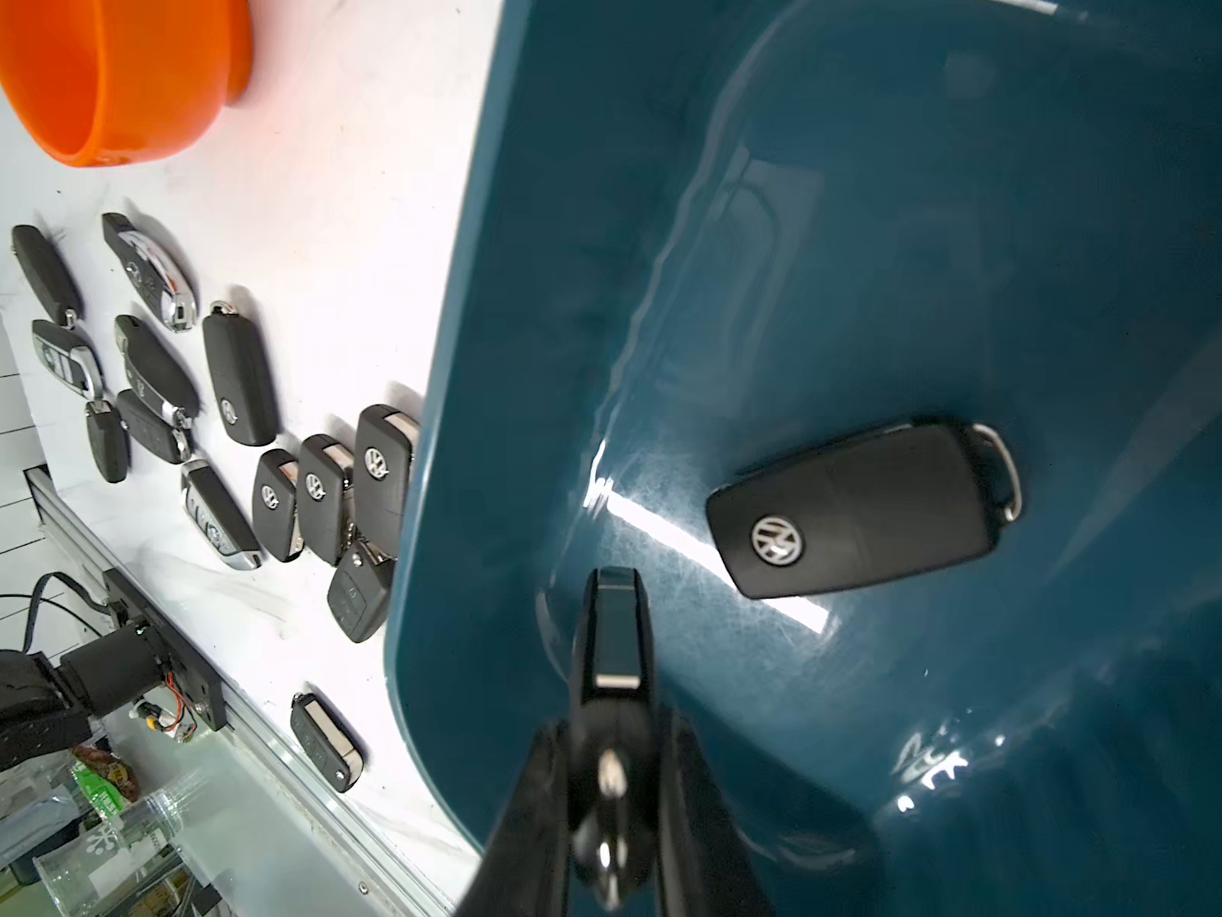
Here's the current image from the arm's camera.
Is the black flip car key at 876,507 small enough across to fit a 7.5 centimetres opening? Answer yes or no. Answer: Yes.
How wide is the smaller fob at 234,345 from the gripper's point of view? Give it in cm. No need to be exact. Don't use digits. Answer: Three centimetres.
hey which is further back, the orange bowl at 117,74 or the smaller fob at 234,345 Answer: The smaller fob.
